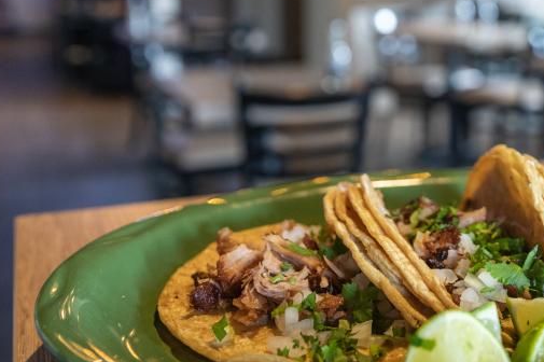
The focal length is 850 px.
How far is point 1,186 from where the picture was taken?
5.39m

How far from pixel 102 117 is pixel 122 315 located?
271 inches

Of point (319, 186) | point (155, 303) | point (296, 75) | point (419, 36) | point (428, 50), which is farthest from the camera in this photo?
point (428, 50)

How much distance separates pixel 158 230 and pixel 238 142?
2.88 m

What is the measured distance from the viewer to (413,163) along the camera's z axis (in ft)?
18.2

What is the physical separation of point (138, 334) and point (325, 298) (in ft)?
0.53

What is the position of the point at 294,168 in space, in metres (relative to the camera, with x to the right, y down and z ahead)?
(0.08, -0.05, 3.01)

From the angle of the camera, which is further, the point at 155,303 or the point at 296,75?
the point at 296,75

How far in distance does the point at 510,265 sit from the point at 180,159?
9.77 feet

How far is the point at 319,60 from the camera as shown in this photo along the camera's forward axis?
9.48m

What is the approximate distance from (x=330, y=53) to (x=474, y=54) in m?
4.17

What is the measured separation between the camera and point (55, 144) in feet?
21.4

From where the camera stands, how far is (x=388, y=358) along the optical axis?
688mm

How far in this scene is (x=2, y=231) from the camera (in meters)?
4.51

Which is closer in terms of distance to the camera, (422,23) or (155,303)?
(155,303)

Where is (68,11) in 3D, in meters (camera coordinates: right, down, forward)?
(-2.22, -1.87, 9.43)

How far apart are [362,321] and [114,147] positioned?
226 inches

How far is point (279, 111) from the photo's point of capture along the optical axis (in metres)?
2.88

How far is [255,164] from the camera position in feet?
9.65

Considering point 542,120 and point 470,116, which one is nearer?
point 542,120

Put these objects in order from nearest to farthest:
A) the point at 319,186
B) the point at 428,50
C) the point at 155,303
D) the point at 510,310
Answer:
the point at 510,310, the point at 155,303, the point at 319,186, the point at 428,50

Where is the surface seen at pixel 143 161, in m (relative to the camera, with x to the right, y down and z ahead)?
(-0.81, -0.14, 5.59)

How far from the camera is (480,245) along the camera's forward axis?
80cm
